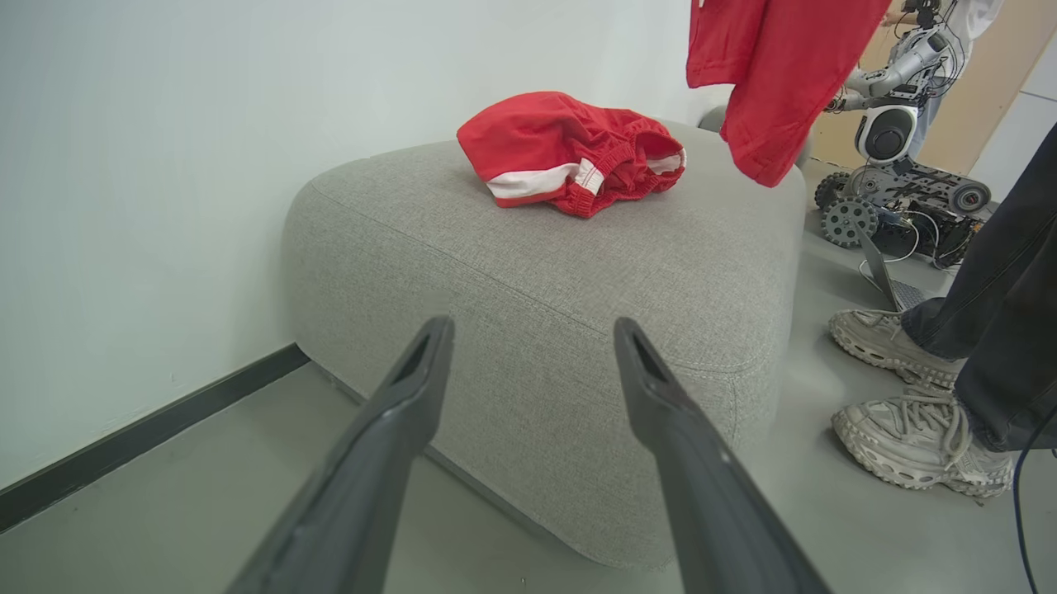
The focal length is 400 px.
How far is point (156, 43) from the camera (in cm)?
34.0
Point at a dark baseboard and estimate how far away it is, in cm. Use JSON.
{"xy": [233, 390], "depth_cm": 55.7}
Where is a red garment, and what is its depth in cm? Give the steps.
Position in the image: (563, 151)
Endpoints: (563, 210), (577, 100)
Apparent size = sqrt((577 - 563)**2 + (210 - 100)**2) = 111 px
Physical size ~ 11.6 cm
Distance = focal length * physical size / apparent size = 400 * 11.6 / 111 = 41.8 cm
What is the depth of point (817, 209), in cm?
154.8
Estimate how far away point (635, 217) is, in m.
0.421
